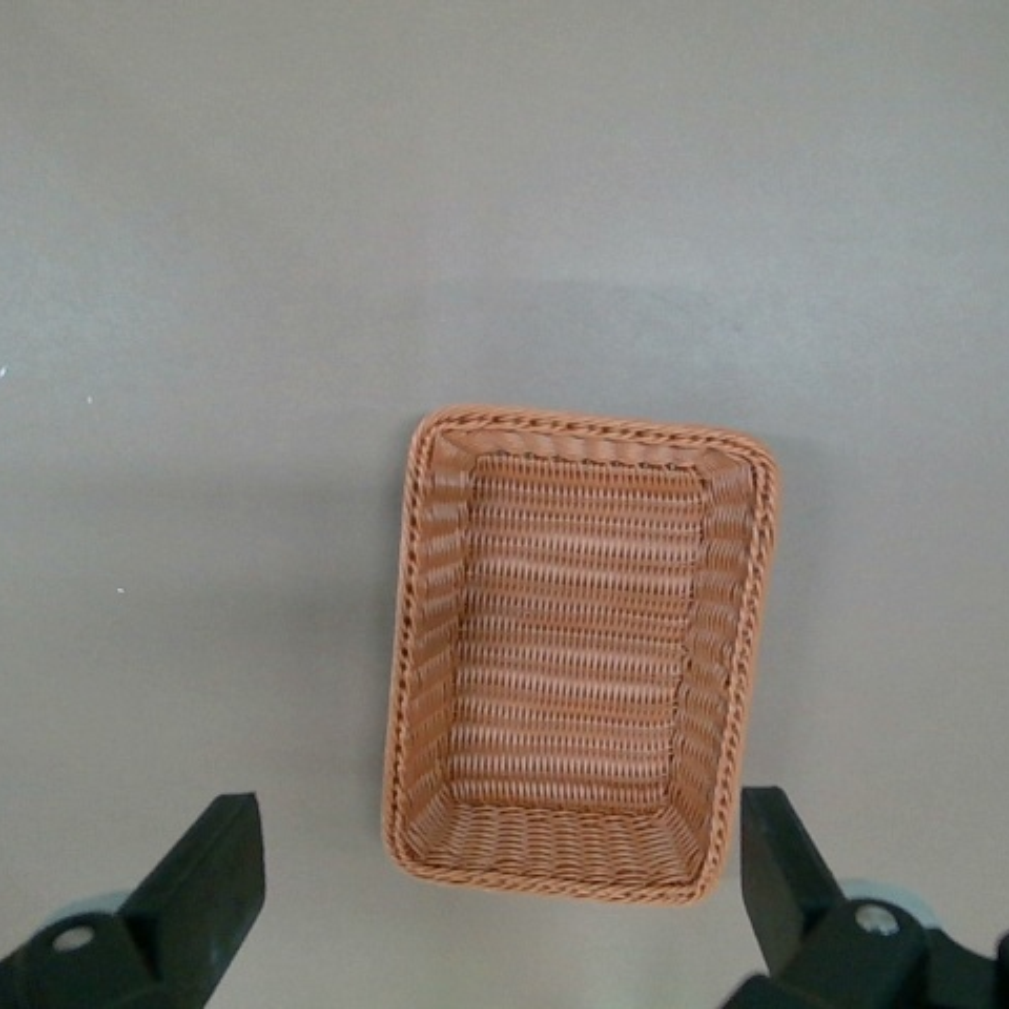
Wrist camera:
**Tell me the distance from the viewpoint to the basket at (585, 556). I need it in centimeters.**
The basket at (585, 556) sits about 59.8cm away.

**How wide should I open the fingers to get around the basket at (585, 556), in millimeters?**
Something like 242mm.

